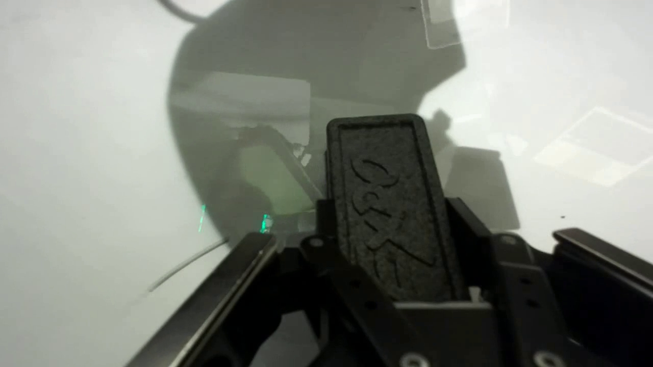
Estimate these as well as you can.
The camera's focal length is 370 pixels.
nearer to lens (the spot at 580,258 / the spot at 178,191): The spot at 580,258.
farther target (the spot at 100,152, the spot at 70,50): The spot at 70,50.
the spot at 129,224 z-depth: 22.5 cm.
the spot at 133,159 z-depth: 24.7 cm.
3D distance between the spot at 133,159 and the spot at 129,224: 4.7 cm.
the spot at 139,116 depth from viewpoint: 26.5 cm.
